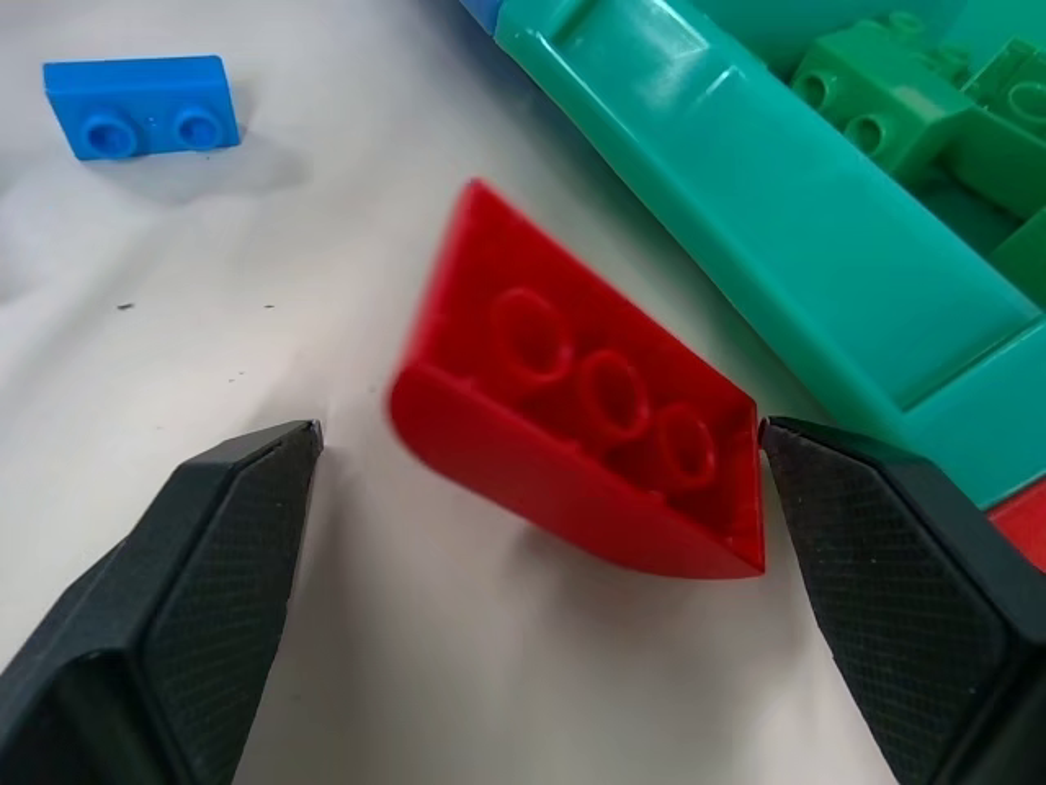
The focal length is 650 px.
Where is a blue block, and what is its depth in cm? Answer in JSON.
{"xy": [165, 105], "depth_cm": 12.5}
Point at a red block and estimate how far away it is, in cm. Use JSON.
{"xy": [543, 393], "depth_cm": 7.6}
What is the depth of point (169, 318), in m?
0.111
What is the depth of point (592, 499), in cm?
8.2
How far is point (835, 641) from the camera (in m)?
0.080
